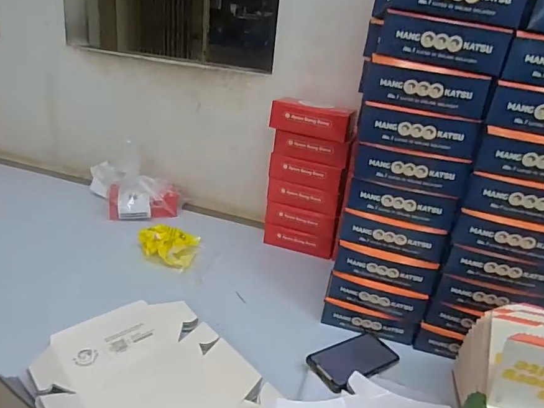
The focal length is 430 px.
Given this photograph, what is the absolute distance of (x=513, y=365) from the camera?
0.519 meters

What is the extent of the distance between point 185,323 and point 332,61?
686mm

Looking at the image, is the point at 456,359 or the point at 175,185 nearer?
the point at 456,359

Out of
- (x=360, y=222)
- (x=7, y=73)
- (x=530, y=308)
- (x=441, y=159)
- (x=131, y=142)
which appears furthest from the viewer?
(x=7, y=73)

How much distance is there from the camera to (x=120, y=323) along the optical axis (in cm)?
77.7

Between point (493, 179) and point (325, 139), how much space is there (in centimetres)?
38.6

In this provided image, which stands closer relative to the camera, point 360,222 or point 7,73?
point 360,222

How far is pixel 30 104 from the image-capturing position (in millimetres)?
1427

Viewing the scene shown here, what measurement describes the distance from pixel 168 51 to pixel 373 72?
2.345 meters

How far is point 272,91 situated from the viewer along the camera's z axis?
43.33 inches

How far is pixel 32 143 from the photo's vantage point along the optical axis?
1501 mm

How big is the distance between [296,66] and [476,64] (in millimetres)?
521

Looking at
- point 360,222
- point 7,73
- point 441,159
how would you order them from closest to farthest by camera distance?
point 441,159, point 360,222, point 7,73

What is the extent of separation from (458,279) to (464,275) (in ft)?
0.042

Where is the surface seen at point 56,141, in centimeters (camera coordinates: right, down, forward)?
(-70.7, -20.7, 140.7)

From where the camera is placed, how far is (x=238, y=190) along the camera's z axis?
1.236 meters

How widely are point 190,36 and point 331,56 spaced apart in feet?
6.039

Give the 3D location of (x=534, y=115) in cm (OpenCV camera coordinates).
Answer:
(37.3, -12.6, 60.9)

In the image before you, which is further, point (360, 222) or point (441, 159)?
point (360, 222)

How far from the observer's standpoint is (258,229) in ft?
4.011

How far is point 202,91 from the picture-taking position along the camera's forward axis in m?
1.153

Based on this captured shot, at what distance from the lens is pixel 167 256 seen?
979 mm

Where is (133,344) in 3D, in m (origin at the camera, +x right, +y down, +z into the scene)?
(-0.239, 0.240, 0.753)
